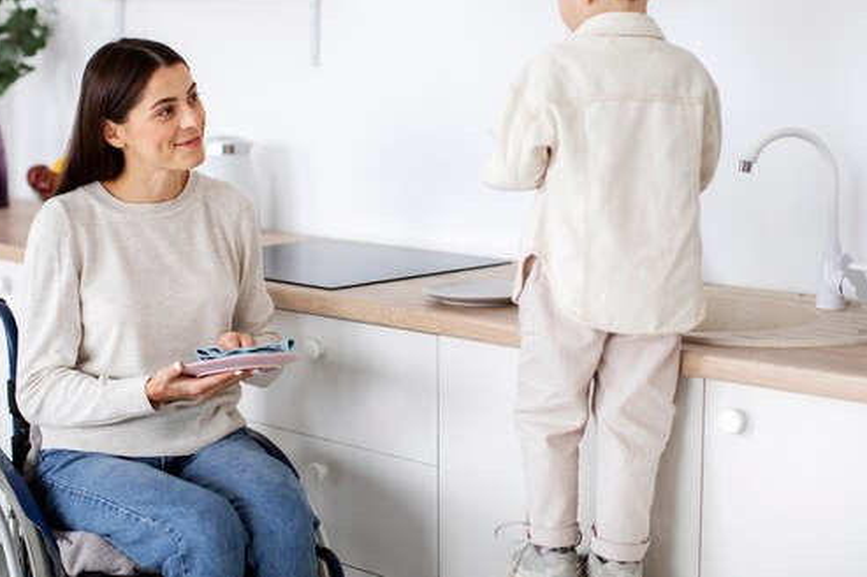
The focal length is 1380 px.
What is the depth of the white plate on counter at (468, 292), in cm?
229.7
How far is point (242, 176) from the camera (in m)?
3.096
